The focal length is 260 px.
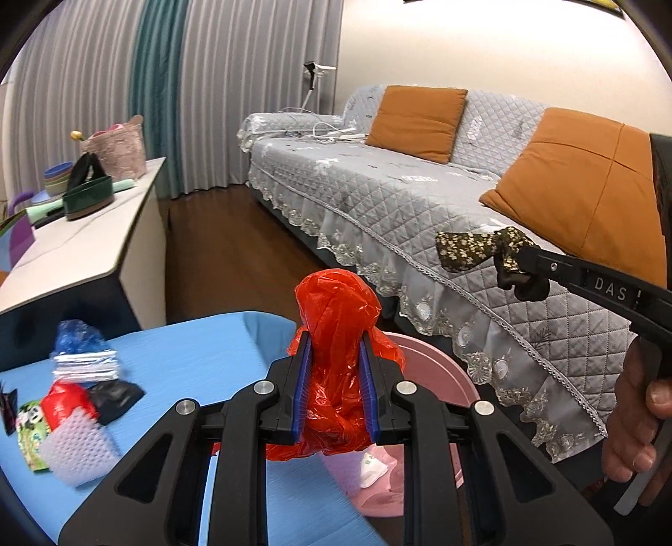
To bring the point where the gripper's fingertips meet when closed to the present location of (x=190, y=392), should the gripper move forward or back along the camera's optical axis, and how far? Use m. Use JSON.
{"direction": "forward", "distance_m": 0.079}

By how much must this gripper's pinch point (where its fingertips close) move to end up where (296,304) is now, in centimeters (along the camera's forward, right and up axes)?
(68.0, -12.7, -6.2)

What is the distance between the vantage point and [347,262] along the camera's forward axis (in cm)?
73.5

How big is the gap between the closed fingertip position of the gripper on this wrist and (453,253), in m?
0.122

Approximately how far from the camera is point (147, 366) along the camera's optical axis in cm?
22.0

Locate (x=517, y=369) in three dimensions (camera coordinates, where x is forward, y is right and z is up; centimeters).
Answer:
(35.4, 32.1, -17.0)

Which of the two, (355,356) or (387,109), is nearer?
(355,356)

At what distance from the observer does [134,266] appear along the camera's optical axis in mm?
295

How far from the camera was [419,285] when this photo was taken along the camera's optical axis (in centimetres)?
52.7

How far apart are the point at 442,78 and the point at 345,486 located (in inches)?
65.52

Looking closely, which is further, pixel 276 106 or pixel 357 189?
pixel 276 106

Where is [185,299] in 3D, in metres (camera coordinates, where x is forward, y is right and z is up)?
(0.769, -0.513, -0.085)

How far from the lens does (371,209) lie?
2.009 ft

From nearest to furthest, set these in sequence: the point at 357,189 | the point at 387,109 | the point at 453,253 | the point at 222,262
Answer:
1. the point at 453,253
2. the point at 357,189
3. the point at 222,262
4. the point at 387,109

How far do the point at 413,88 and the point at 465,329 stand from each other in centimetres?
118.8

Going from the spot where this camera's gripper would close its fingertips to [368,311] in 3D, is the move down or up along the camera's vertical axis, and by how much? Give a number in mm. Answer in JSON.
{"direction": "up", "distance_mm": 19}

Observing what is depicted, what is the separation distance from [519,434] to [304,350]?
80 mm

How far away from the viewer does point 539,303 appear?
1.024 feet

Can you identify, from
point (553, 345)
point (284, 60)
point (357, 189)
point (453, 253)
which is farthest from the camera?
point (284, 60)

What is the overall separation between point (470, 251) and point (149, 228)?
602mm

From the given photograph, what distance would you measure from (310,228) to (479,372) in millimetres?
707

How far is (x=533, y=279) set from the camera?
0.499 feet

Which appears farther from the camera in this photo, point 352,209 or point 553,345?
point 352,209

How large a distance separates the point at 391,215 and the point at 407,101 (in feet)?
2.950

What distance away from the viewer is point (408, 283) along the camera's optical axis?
55.3 cm

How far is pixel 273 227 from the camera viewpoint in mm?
1293

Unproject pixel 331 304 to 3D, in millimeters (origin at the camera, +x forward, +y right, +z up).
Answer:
(101, -2, -12)
